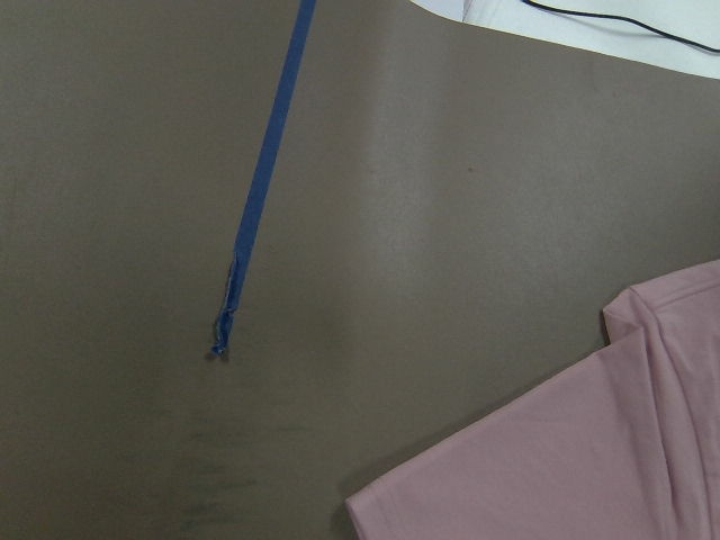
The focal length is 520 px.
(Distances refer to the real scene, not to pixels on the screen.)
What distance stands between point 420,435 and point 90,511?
6.11 inches

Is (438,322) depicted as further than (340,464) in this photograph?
Yes

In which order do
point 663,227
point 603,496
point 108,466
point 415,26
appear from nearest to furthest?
point 108,466
point 603,496
point 663,227
point 415,26

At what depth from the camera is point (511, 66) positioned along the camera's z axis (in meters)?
0.35

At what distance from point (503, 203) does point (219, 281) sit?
0.17m

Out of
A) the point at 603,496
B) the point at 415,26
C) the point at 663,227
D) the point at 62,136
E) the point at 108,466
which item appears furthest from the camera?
the point at 415,26

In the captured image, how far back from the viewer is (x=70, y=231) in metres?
0.28

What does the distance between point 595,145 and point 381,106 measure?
14.1 cm

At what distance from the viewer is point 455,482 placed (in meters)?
0.26

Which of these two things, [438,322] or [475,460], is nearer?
[475,460]

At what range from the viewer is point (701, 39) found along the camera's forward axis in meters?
0.54

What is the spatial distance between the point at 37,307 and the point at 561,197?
0.982ft

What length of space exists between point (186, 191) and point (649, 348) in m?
0.28

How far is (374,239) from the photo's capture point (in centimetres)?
29.7

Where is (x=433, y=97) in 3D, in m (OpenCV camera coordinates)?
(0.047, -0.114, 0.338)

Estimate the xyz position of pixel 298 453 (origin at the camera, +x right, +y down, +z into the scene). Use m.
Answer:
(-0.030, 0.087, 0.252)

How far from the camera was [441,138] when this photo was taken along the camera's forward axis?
327 mm

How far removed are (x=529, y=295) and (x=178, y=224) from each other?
0.654 feet

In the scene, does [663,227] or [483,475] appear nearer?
[483,475]

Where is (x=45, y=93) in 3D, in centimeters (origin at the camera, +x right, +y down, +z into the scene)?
(-18.6, -10.6, 30.7)

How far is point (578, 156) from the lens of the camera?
334mm

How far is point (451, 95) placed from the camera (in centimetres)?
34.1

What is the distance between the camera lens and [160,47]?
32.8 centimetres
